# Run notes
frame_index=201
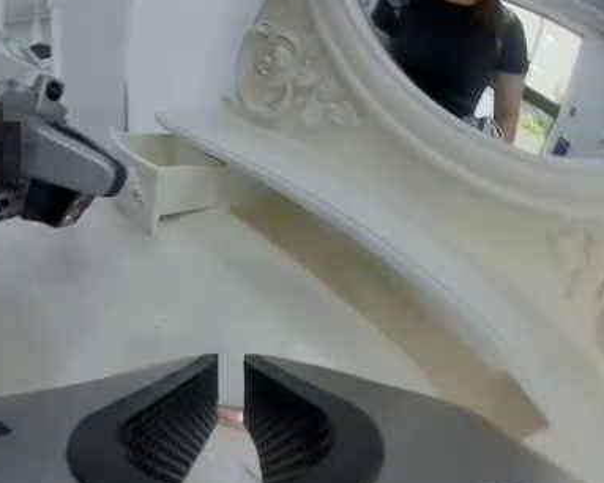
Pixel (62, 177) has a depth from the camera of 9.2 cm.
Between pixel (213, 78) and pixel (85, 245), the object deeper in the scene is pixel (213, 78).
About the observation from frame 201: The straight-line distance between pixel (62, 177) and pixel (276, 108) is 28.3 cm.
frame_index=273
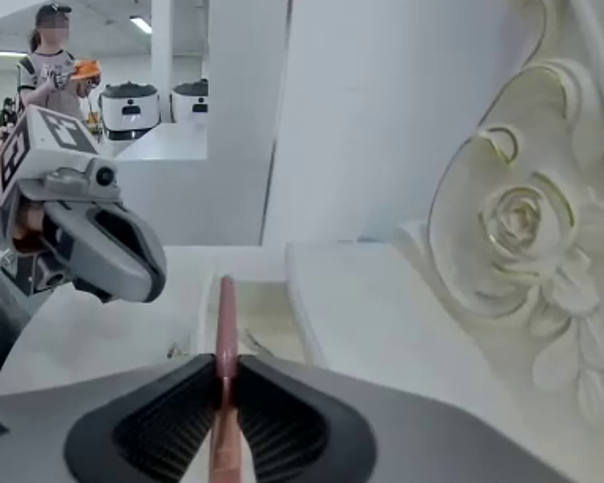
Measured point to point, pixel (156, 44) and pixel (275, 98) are 236.5 cm apart.
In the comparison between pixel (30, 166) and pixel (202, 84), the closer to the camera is pixel (30, 166).
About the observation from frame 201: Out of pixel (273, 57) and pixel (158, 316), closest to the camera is pixel (158, 316).
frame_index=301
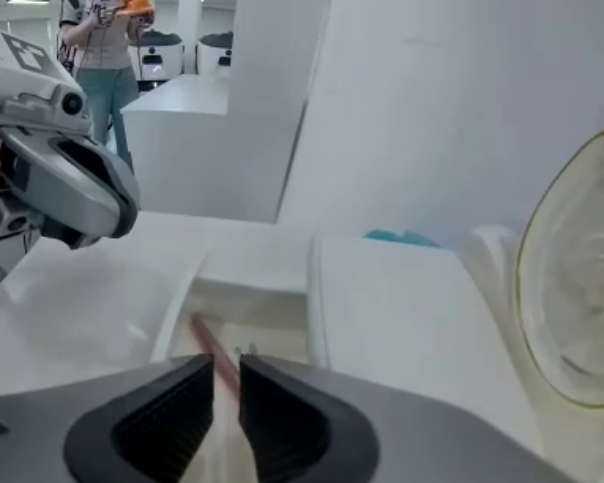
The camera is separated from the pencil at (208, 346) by 14.8 cm.
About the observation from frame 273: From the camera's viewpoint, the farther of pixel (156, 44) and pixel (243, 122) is pixel (156, 44).
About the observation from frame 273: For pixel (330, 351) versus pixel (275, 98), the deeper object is pixel (275, 98).
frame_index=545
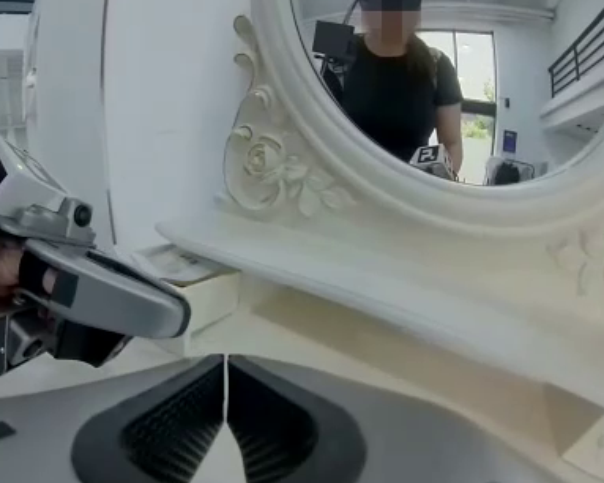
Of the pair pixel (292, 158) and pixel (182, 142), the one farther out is pixel (182, 142).
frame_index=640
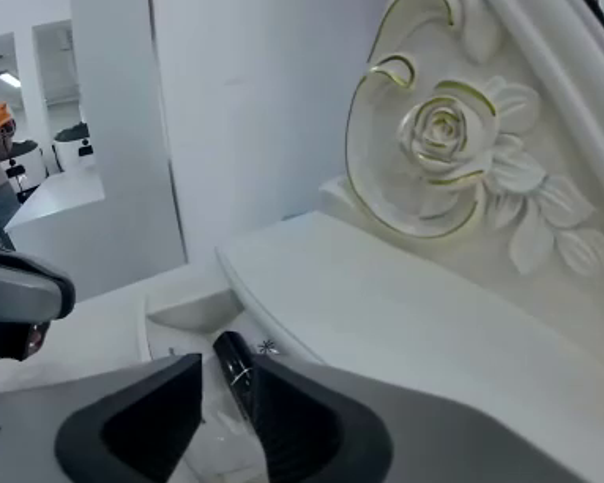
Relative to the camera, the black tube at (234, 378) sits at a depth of 14.7 cm.
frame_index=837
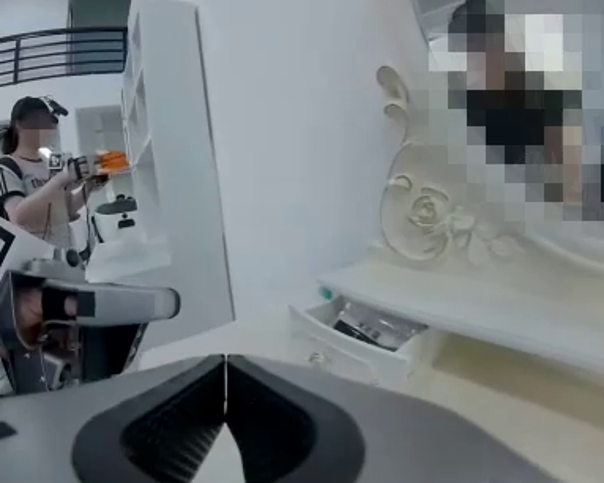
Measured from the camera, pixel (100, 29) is 170.0 cm away.
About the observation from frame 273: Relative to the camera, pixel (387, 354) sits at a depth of 15.9 cm.
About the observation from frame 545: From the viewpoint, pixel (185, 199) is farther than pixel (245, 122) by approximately 17.2 cm.
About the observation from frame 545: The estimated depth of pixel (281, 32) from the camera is 25.7 cm.
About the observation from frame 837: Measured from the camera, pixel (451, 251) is 35.3 cm away.
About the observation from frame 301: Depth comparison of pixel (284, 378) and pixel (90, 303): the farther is pixel (90, 303).
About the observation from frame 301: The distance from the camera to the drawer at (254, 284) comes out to 15.0 cm.
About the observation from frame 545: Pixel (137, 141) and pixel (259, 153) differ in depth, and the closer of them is pixel (259, 153).
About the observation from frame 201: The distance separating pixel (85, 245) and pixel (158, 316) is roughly 11.7 cm.
